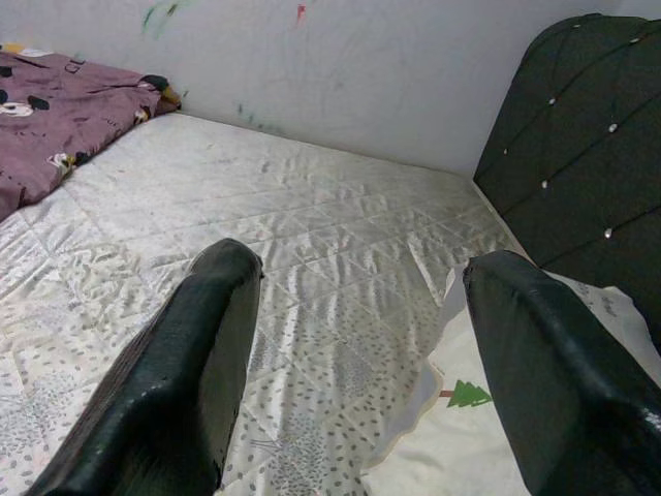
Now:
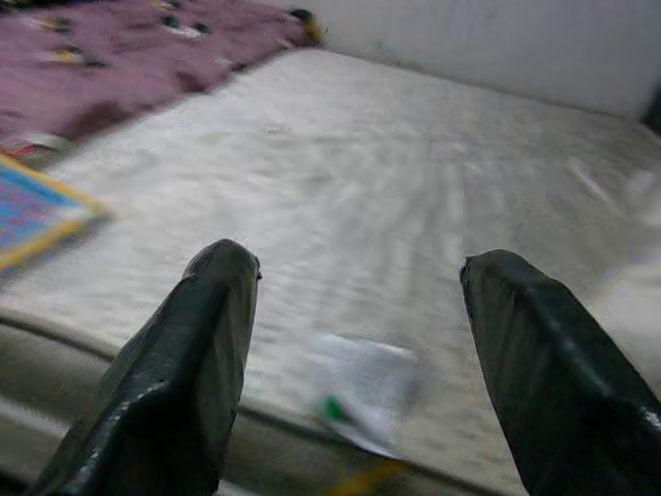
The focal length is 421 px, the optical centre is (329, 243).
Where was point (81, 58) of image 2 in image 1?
out of view
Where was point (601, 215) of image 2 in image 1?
[422, 310]
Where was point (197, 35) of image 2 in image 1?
[28, 114]
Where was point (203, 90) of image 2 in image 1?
[32, 202]
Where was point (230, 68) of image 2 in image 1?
[67, 165]
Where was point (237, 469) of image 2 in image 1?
out of view
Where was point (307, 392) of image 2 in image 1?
out of view
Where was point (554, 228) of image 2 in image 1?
[376, 339]
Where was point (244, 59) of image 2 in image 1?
[86, 146]
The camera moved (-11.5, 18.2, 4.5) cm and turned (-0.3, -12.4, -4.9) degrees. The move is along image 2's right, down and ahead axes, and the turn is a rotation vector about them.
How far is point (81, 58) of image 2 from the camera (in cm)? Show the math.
Match in image 1: out of view, so can't triangulate
Depth ≈ 82.2 cm
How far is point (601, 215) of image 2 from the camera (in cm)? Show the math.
Match in image 1: (422, 310)
Lens distortion: small
With the camera's turn undone = (422, 310) rotated by (0.3, 12.4, 4.9) degrees = (517, 325)
Shift in y = 325 - 215 = 110 px
Pixels from centre = 325 - 243 = 82 px
Depth = (focal length * move down - pixels from centre * move ahead) / shift = (421 * 18.2 - 82 * 4.5) / 110 = (7662.2 - 369) / 110 = 7293.2 / 110 = 66.3 cm
